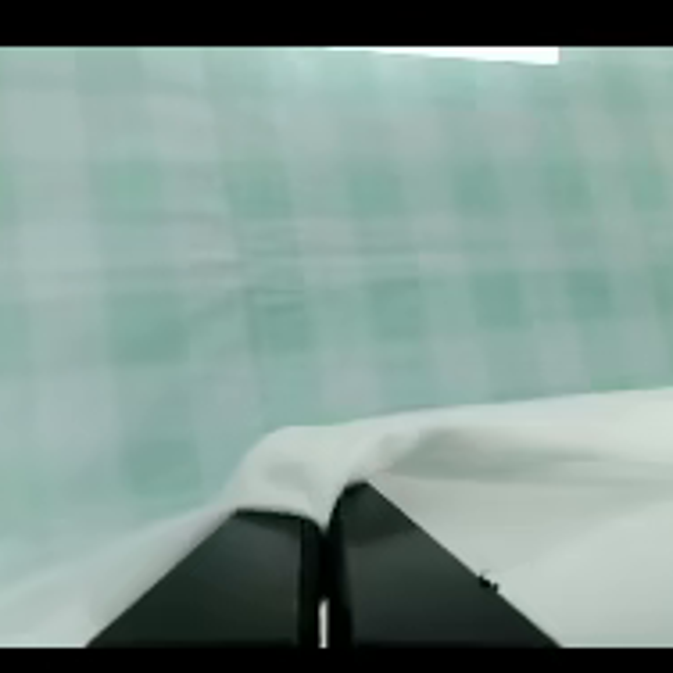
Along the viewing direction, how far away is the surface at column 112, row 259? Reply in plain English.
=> From where the picture was taken, the surface at column 112, row 259 is about 46.8 cm away.
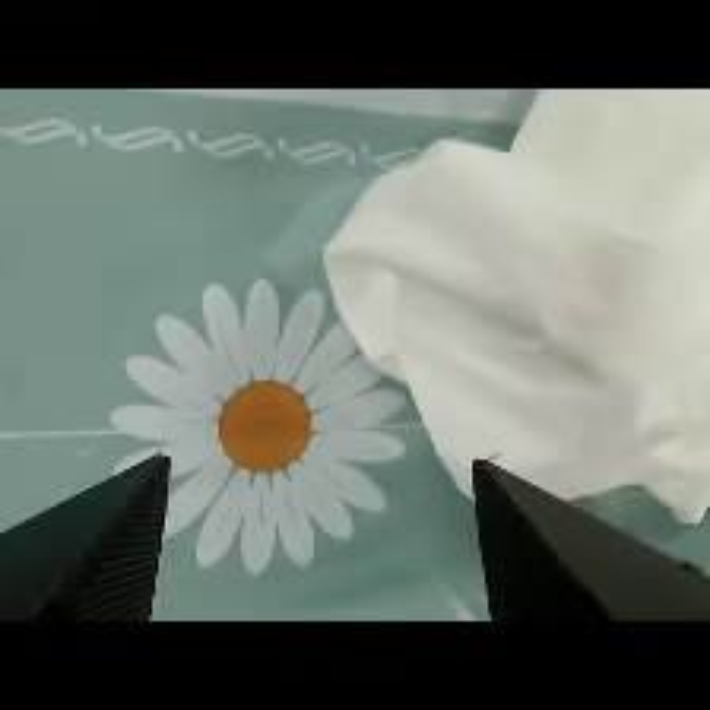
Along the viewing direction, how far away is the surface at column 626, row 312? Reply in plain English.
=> From where the picture was taken, the surface at column 626, row 312 is about 33.8 cm away.
